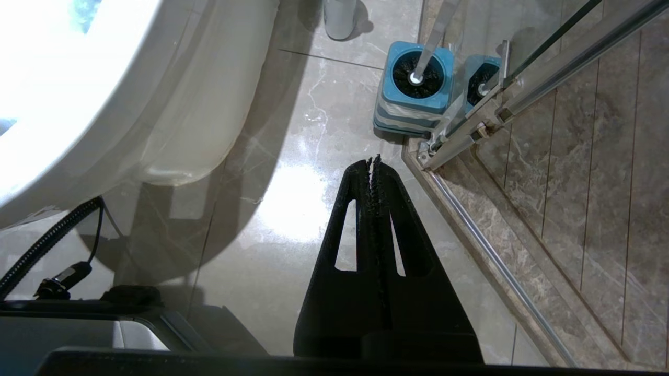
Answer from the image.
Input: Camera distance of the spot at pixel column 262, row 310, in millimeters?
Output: The camera is separated from the spot at pixel column 262, row 310 by 606 millimeters.
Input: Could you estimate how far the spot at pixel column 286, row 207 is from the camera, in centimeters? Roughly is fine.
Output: The estimated depth of the spot at pixel column 286, row 207 from the camera is 64 centimeters.
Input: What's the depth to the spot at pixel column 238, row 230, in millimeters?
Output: The spot at pixel column 238, row 230 appears at a camera distance of 630 millimeters.
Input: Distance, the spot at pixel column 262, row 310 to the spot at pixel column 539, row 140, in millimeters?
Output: The estimated distance from the spot at pixel column 539, row 140 to the spot at pixel column 262, row 310 is 611 millimeters.
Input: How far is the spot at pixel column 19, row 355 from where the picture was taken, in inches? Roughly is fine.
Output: The spot at pixel column 19, row 355 has a depth from the camera of 14 inches.
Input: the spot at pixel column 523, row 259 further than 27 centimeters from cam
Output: Yep
